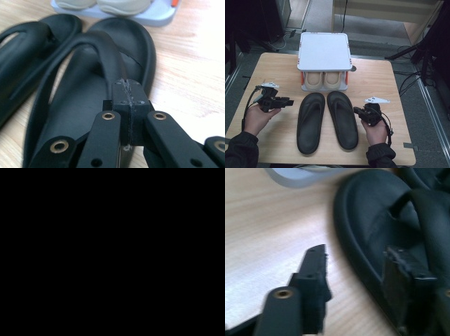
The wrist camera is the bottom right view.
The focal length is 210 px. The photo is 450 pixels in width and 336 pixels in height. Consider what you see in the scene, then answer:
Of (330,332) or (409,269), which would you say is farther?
(330,332)

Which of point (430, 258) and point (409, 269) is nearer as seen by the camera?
point (409, 269)

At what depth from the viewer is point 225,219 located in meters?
0.17

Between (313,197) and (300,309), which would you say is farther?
(313,197)

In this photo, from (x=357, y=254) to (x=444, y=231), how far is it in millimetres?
69

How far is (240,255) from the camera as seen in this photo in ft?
0.52

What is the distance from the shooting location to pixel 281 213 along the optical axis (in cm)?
18.5

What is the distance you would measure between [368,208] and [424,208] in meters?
0.05

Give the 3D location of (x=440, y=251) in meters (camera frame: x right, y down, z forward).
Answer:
(0.077, -0.001, 0.153)

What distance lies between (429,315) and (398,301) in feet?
0.04

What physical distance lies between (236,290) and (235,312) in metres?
0.02

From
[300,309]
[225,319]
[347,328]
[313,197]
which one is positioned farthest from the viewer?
[313,197]

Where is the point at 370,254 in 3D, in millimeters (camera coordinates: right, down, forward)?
(28, 2, 174)

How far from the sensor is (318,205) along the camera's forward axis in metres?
0.20

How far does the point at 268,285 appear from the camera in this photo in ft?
0.51

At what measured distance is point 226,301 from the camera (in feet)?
0.47

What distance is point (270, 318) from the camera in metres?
0.06

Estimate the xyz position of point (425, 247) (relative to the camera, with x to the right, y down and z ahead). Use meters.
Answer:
(0.068, -0.004, 0.158)

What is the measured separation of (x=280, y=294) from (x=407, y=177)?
0.22 meters

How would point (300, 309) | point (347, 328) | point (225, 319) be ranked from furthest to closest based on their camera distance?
1. point (347, 328)
2. point (225, 319)
3. point (300, 309)

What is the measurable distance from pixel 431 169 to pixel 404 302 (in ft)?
0.73

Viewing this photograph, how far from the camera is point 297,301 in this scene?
69 millimetres

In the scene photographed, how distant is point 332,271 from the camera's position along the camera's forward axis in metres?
0.18
